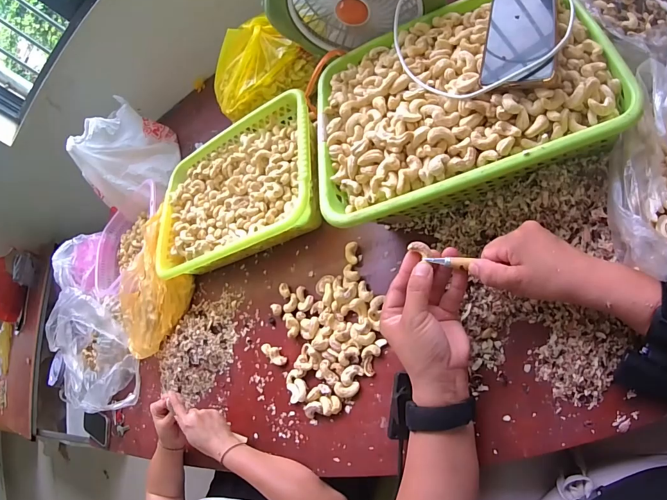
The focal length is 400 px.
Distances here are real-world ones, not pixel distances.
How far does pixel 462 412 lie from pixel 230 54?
0.70 meters

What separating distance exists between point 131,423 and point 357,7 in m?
0.85

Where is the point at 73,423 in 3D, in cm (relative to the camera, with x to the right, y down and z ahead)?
(-122.4, 80.5, 140.8)

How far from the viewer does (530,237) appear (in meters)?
0.29

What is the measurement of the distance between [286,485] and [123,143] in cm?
80.2

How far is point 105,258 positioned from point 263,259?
54.6 cm

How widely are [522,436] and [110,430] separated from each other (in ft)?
2.72

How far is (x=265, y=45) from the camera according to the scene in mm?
614

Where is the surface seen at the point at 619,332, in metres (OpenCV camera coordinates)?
(0.257, 0.079, 0.285)

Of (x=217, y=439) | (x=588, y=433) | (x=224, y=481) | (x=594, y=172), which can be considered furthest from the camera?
(x=224, y=481)

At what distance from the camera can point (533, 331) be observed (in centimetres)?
34.2

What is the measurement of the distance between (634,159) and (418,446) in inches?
12.96

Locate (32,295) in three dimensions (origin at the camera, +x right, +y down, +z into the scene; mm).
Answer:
(-1569, 249, 1600)

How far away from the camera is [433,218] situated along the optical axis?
1.457 ft

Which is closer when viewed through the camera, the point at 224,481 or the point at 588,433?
the point at 588,433

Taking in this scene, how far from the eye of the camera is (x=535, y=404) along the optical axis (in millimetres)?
317

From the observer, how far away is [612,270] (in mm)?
255

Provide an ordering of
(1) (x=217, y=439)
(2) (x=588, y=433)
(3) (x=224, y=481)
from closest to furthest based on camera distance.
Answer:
(2) (x=588, y=433) → (1) (x=217, y=439) → (3) (x=224, y=481)

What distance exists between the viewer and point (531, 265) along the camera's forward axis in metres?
0.28

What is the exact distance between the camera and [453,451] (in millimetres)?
302

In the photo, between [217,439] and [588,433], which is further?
[217,439]

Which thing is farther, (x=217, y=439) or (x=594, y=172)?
(x=217, y=439)

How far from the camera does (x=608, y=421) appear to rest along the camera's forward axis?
0.27 meters
